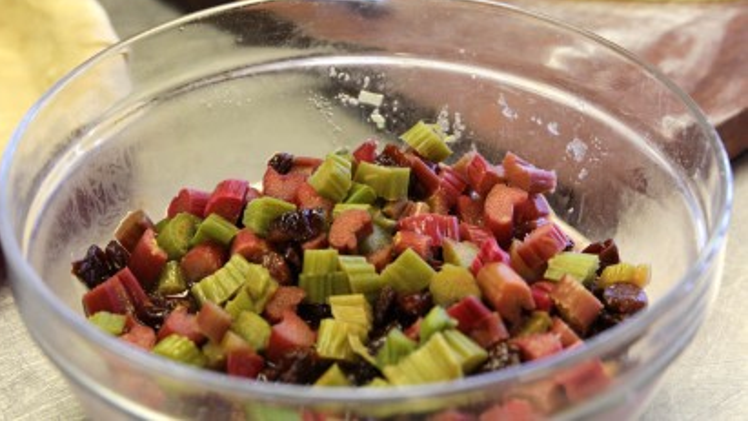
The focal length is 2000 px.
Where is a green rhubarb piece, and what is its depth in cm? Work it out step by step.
Position in the image: (426, 365)
Edge pixels: (384, 376), (455, 356)
Size in pixels = sqrt((455 - 384)^2 + (376 - 356)^2) = 74 px
Physical size ≈ 2.4 cm
Distance = focal length * physical size / size in pixels = 2000 * 2.4 / 74 = 64.9 cm
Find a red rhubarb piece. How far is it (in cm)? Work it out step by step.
Position in the image: (432, 226)
Edge pixels: (399, 221), (459, 232)
Size in pixels = sqrt((459 - 399)^2 + (232 - 221)^2) = 61 px
Physical size ≈ 2.2 cm
Distance = focal length * physical size / size in pixels = 2000 * 2.2 / 61 = 72.1 cm
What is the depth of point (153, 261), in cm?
73.2
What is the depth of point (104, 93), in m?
0.784
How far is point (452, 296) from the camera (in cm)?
68.2
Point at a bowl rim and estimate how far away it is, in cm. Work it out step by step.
Position in the image: (361, 394)
Edge pixels: (6, 257), (727, 225)
Size in pixels = sqrt((727 - 6)^2 + (257 - 225)^2) = 722 px
Physical size ≈ 22.2 cm
Distance = focal length * physical size / size in pixels = 2000 * 22.2 / 722 = 61.5 cm
